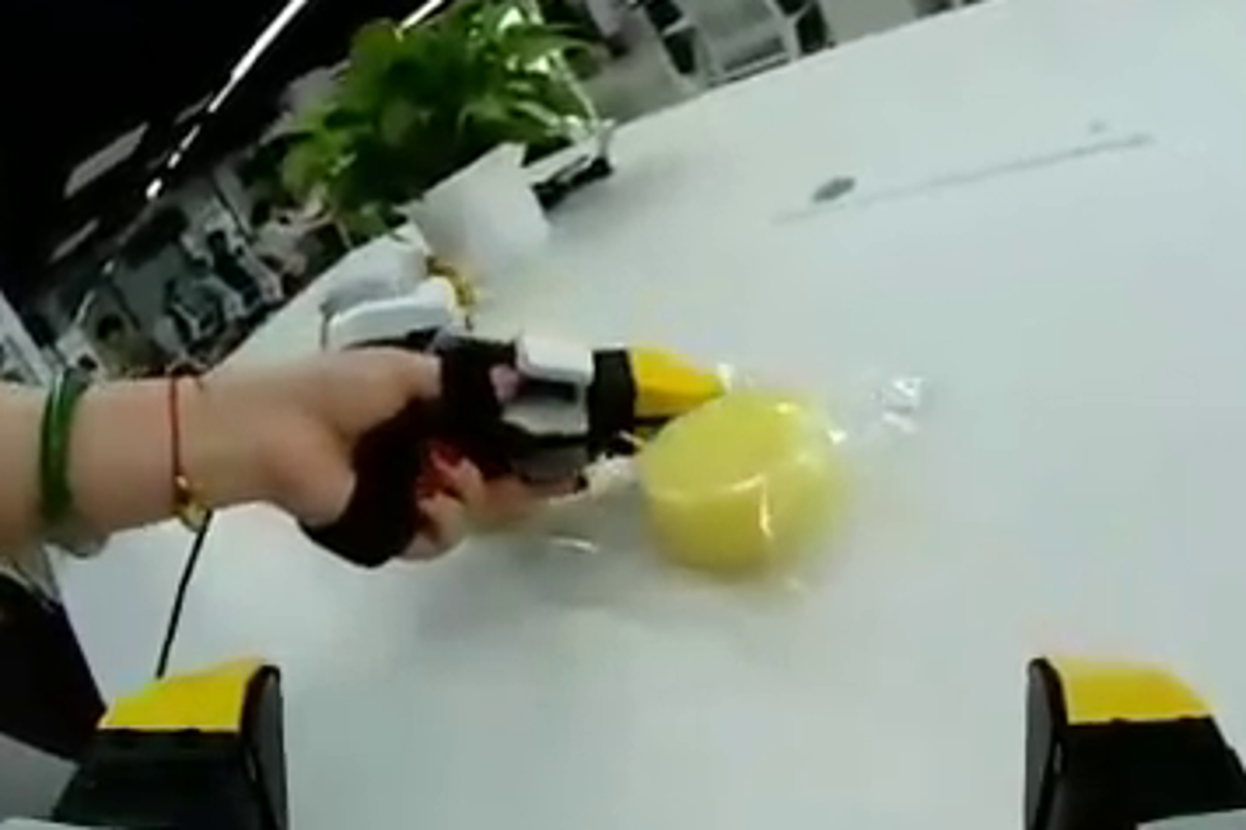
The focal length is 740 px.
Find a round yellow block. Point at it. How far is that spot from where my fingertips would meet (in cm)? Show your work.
Where the fingertips would meet: at (714, 650), depth ≈ 12.8 cm
Round yellow block: at (743, 481), depth ≈ 26.3 cm
Forward = object depth - fingertip depth = 26.3 - 12.8 = 13.5 cm
Right of the fingertips ≈ 2.2 cm
Down from the fingertips ≈ -0.7 cm
Straight-line distance = sqrt(forward^2 + right^2 + down^2) = sqrt(13.5^2 + 2.2^2 + (-0.7)^2) = 13.7 cm
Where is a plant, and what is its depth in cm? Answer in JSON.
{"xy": [463, 82], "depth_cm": 75.6}
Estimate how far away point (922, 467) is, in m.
0.274
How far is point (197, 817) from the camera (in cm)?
6.0
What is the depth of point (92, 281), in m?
4.590
